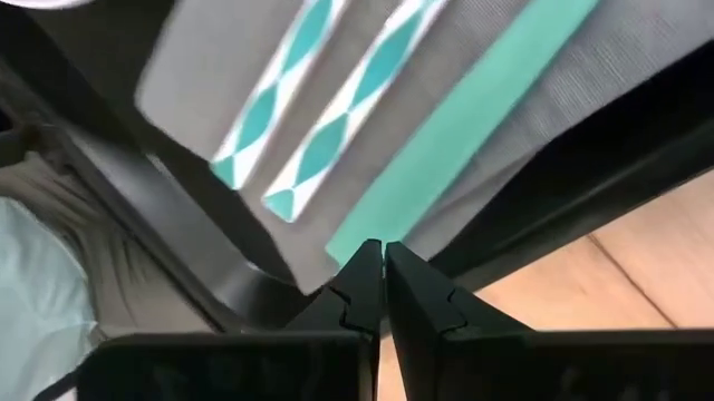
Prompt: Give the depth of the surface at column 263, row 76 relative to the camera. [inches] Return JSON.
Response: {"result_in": 5.3}

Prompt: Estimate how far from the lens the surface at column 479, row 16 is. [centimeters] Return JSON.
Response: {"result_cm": 10.4}

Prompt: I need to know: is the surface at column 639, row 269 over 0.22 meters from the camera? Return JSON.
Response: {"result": false}

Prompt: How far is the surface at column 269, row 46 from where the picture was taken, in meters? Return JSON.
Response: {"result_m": 0.127}

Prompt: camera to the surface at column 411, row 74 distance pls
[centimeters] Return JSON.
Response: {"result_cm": 11.8}

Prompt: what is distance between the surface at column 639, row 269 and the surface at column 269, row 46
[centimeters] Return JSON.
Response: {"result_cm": 16.4}

